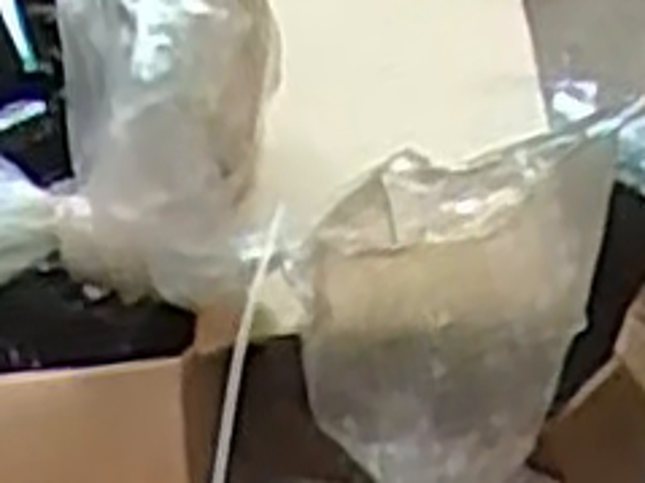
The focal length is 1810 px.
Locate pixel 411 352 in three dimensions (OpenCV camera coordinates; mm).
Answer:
(29, 35, 579)

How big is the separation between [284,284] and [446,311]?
0.273ft

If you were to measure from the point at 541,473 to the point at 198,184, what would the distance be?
16.2cm

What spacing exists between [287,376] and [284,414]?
19 millimetres

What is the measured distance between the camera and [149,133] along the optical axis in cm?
65.0

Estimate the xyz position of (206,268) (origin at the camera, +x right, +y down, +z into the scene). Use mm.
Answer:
(-41, 10, 647)

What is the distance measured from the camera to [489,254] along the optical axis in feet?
1.816

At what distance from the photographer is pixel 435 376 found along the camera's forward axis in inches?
22.61

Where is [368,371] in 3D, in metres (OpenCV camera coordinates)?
(0.015, 0.043, 0.597)

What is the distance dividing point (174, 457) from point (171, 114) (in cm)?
12.0

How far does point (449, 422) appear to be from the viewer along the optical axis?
0.579 metres

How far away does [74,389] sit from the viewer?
2.106 ft

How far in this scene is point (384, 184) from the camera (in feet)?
1.855

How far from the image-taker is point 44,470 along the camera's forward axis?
63.9 centimetres

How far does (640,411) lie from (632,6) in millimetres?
354

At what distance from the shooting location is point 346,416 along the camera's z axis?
610mm

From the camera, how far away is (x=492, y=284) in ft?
1.835

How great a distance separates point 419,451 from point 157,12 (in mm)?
189
